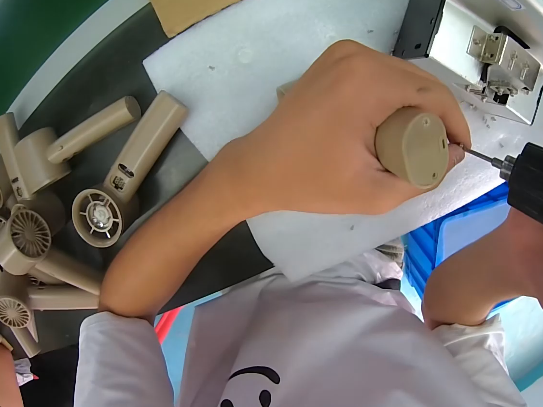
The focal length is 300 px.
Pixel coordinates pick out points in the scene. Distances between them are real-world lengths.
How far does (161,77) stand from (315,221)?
20.5 cm

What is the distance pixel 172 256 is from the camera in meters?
0.196

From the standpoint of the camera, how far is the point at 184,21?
221 millimetres

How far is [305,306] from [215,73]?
262 millimetres

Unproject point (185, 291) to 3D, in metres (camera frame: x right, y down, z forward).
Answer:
(-0.107, 0.109, 0.347)

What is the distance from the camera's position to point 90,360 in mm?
191

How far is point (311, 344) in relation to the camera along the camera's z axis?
25.6 centimetres

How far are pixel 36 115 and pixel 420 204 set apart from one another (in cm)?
45.1

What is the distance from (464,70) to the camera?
0.167 meters

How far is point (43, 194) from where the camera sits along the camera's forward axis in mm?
275

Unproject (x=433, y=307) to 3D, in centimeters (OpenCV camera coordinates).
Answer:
(18.5, 12.2, 29.2)

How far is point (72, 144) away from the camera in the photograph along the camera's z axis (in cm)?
23.8

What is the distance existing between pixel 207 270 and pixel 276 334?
0.115 meters

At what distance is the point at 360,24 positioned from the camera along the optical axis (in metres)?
0.221

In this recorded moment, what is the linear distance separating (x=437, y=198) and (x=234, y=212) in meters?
0.225

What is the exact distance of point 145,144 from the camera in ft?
0.791

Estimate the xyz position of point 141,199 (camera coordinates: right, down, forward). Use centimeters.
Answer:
(-13.8, -0.3, 29.5)
